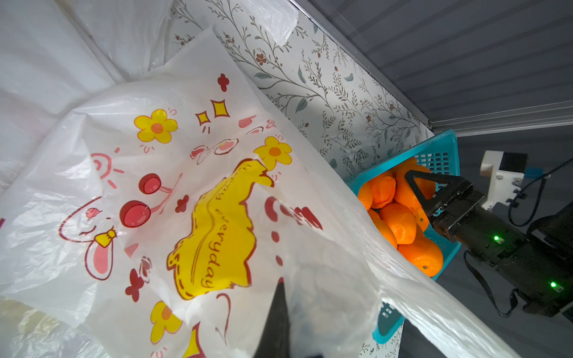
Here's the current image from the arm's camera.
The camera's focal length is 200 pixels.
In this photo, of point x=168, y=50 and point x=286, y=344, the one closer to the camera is point x=286, y=344.
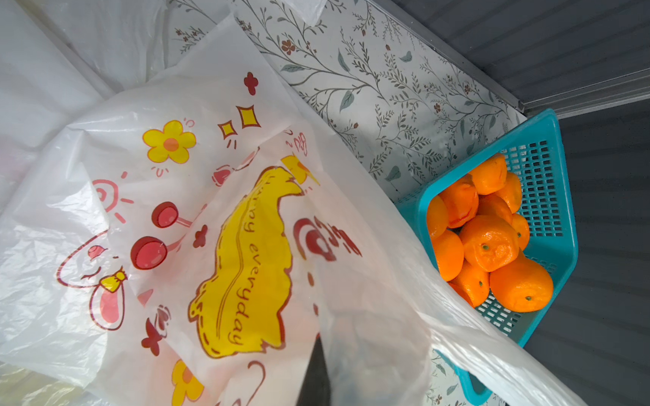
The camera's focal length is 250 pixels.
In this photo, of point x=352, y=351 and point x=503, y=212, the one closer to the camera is point x=352, y=351.
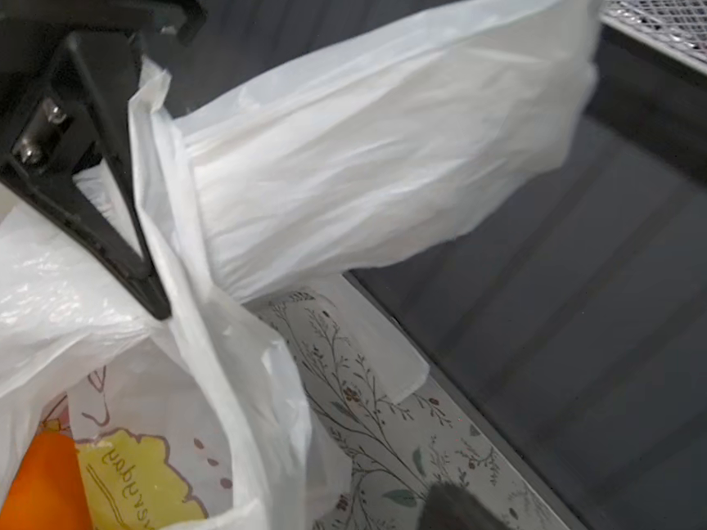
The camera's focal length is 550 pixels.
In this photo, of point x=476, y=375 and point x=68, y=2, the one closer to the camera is point x=68, y=2.
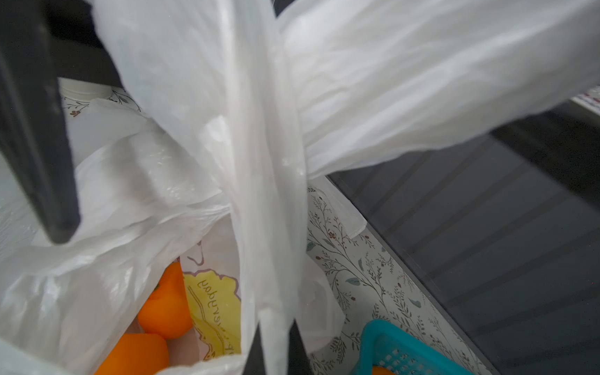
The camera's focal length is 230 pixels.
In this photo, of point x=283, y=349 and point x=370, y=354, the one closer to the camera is point x=283, y=349.
